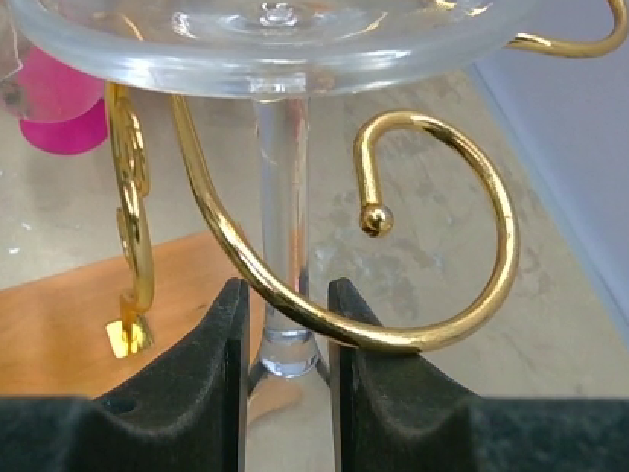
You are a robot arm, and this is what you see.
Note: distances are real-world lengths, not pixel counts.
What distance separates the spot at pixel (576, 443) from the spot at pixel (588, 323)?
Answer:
Straight line: 21.5 inches.
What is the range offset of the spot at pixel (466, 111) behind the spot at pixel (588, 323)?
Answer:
That's about 4.0 inches.
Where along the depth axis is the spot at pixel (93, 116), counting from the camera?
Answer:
Around 19.6 inches.
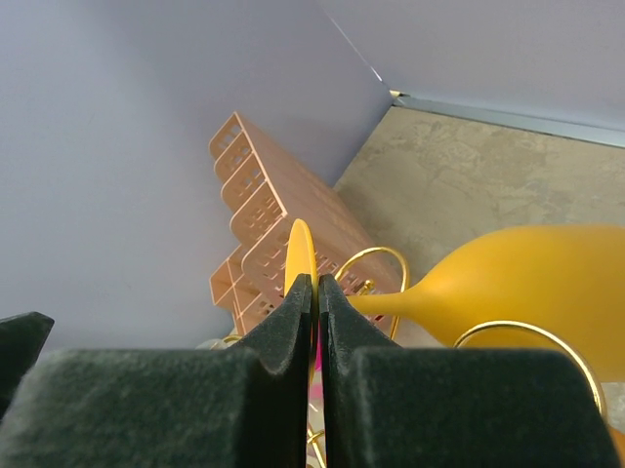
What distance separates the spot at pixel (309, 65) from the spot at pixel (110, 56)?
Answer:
Straight line: 13.7 inches.
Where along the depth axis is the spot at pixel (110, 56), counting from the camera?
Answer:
Around 23.4 inches.
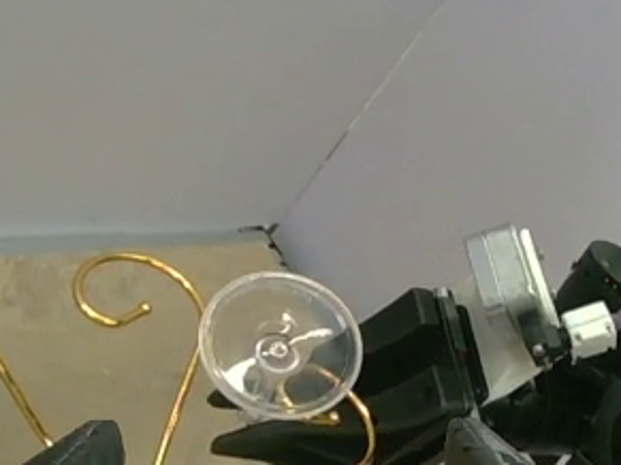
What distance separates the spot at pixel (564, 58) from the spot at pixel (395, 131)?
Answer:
Straight line: 8.3 inches.
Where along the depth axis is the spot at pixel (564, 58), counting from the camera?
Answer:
Around 31.5 inches.
